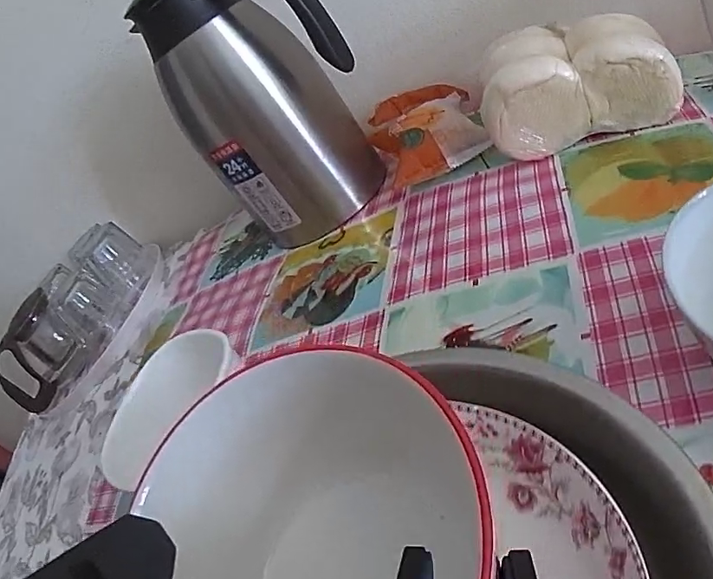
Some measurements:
Report the point-to-point distance between pixel column 424, row 154 and pixel column 474, row 299.
[a] 15.7 cm
[b] 63.5 cm
[c] 127.8 cm
[d] 31.6 cm
Answer: a
Depth of pixel column 344, row 150 from the viewer?
[a] 79.8 cm
[b] 14.8 cm
[c] 25.9 cm
[d] 45.5 cm
Answer: d
How far into the scene is pixel column 67, row 214, counting from the camera?
[a] 72.9 cm
[b] 143.2 cm
Answer: a
For the log: distance between pixel column 344, row 150 and pixel column 360, row 277?
[a] 9.1 cm
[b] 13.1 cm
Answer: b
what is the distance from camera to pixel column 224, row 274 minus the distance to pixel column 424, row 154
[a] 12.3 cm
[b] 47.6 cm
[c] 30.3 cm
[d] 19.3 cm
Answer: a
In this picture, how far from the camera is pixel column 33, row 461?
[a] 19.7 cm
[b] 97.1 cm
[c] 57.0 cm
[d] 33.5 cm
Answer: c
